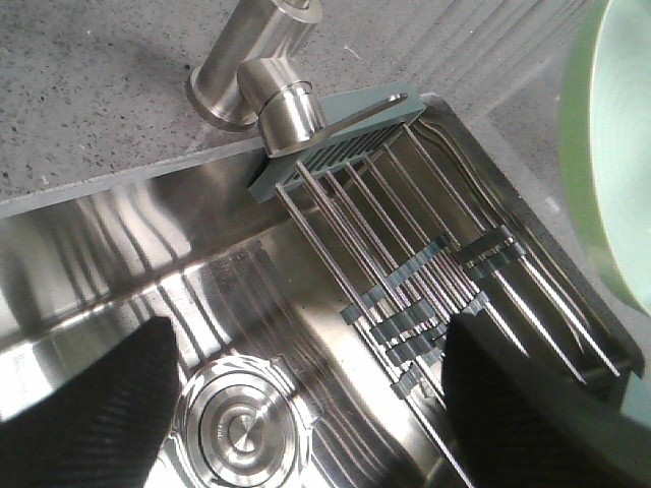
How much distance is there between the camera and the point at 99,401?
78 mm

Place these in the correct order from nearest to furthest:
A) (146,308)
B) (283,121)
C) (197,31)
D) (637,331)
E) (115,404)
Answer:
1. (115,404)
2. (283,121)
3. (197,31)
4. (146,308)
5. (637,331)

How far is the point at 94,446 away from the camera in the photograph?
0.071 meters

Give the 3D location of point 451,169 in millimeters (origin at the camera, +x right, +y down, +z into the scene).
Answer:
(156, -58, 565)

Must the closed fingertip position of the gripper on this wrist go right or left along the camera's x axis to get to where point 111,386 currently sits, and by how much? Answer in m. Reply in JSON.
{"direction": "left", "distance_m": 0.033}

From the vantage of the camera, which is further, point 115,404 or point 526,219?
point 526,219

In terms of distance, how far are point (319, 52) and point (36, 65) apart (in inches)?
9.45

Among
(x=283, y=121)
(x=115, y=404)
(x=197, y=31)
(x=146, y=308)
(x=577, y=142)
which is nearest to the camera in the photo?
(x=115, y=404)

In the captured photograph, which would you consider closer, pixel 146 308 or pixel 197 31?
pixel 197 31

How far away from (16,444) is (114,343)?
369mm

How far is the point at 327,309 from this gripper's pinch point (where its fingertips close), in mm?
481

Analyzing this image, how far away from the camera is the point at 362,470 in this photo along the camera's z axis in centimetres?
49.8

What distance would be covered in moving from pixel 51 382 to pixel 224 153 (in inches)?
8.81

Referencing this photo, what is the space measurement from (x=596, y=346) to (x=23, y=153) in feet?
1.688

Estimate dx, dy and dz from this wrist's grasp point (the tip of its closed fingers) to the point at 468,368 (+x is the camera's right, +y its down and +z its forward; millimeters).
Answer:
(31, 0, -19)

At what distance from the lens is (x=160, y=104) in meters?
0.317

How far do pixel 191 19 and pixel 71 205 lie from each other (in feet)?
0.597

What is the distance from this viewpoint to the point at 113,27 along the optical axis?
328 mm

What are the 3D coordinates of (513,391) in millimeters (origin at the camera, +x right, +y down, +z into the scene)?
(33, 28, 83)

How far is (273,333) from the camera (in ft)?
1.714

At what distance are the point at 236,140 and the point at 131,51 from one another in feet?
0.286

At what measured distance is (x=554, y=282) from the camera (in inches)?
21.00

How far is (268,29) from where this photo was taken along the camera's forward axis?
0.284m

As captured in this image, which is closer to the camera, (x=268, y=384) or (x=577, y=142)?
(x=577, y=142)

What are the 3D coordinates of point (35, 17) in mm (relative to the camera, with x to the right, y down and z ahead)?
(-164, -120, 298)

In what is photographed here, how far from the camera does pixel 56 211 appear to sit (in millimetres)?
259

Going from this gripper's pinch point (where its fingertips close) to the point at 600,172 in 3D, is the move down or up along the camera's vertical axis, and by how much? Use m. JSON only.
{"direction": "up", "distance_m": 0.054}
